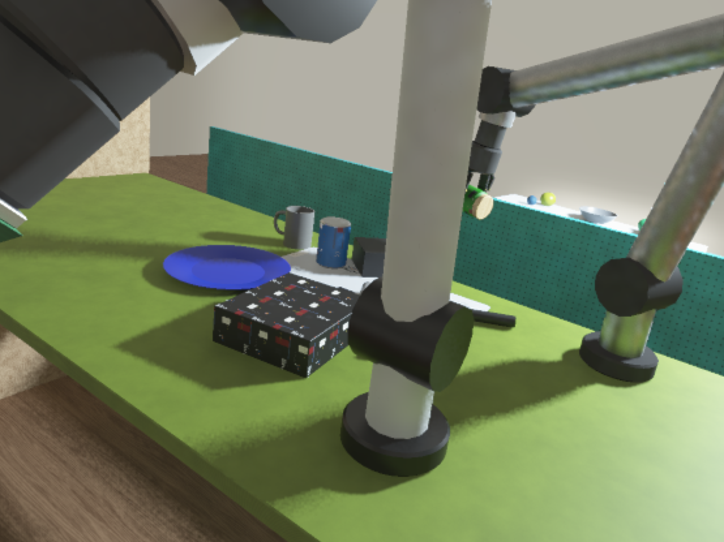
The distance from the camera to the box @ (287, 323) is 90cm.
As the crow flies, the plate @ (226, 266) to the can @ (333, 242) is 25cm.
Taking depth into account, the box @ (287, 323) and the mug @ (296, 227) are 56cm apart.
